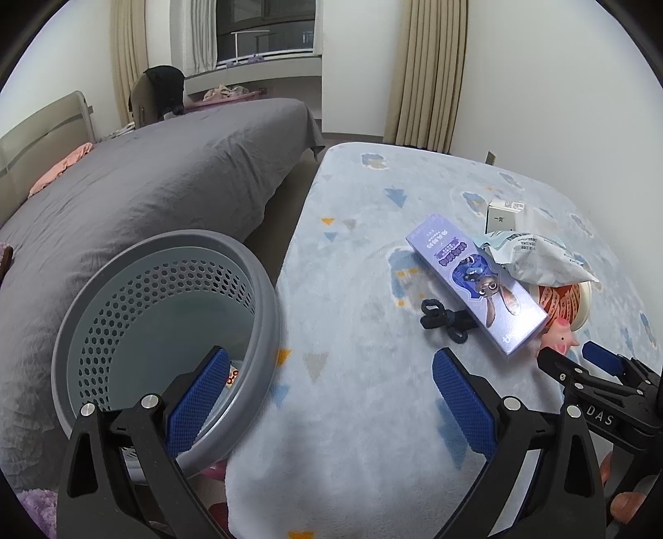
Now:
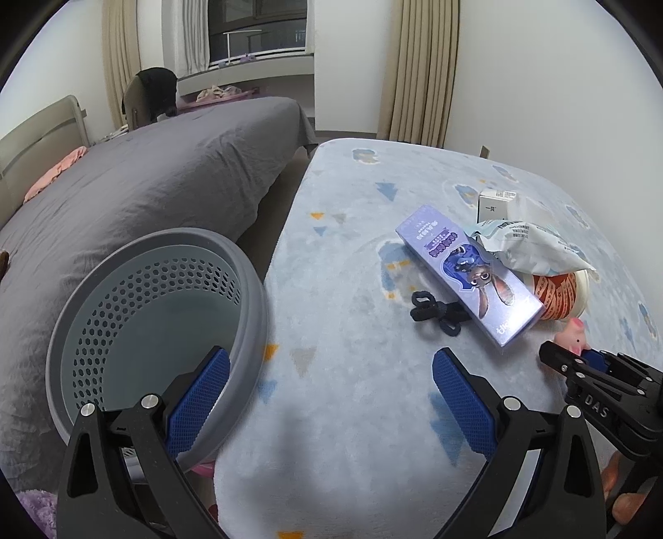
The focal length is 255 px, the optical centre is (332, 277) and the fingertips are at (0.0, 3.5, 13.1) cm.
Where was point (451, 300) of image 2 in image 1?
[459, 308]
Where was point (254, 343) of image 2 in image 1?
[268, 347]
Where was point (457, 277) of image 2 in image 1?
[466, 287]
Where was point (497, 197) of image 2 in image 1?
[506, 208]
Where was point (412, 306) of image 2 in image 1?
[422, 314]
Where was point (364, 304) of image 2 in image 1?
[375, 311]
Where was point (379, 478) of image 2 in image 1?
[387, 480]
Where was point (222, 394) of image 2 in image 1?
[230, 395]
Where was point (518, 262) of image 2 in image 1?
[525, 273]
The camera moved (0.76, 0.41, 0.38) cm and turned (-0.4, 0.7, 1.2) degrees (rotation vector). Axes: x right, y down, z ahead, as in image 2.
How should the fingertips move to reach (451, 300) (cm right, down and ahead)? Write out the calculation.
In image 1: (459, 308)
Lens distortion: small
Without the rotation = (459, 308) rotated by (0.4, -0.7, -1.2) degrees = (456, 303)
Parallax in x = 456 - 451 = 5 px, too small to triangulate
Depth ≈ 21.0 cm
Right of the camera ≈ 10.7 cm
Down from the camera ≈ 2.0 cm
From the fingertips = (right, down, depth) - fingertips = (10.7, 2.0, 21.0) - (0.0, 3.5, 13.1) = (10.7, -1.5, 7.9) cm
Would closing now pinch that exact spot? no
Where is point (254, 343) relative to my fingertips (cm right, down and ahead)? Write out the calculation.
In image 1: (268, 347)
Lens distortion: too large to triangulate
Depth ≈ 16.2 cm
Right of the camera ≈ -5.2 cm
Down from the camera ≈ 4.4 cm
From the fingertips = (right, down, depth) - fingertips = (-5.2, 4.4, 16.2) - (0.0, 3.5, 13.1) = (-5.2, 0.9, 3.1) cm
Would closing now pinch that exact spot? no
